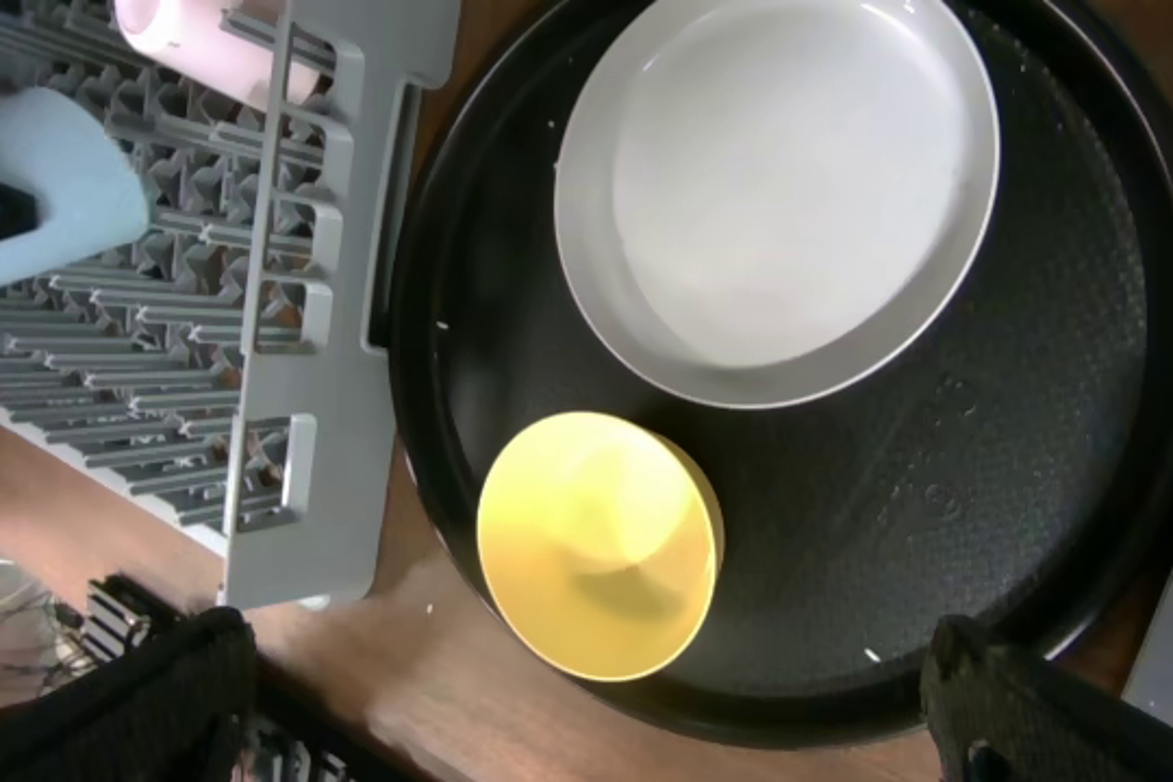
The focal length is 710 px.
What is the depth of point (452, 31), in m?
0.392
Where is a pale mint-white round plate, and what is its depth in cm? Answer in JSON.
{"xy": [778, 196], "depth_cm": 30.8}
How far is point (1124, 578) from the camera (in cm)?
24.2
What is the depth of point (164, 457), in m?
0.524
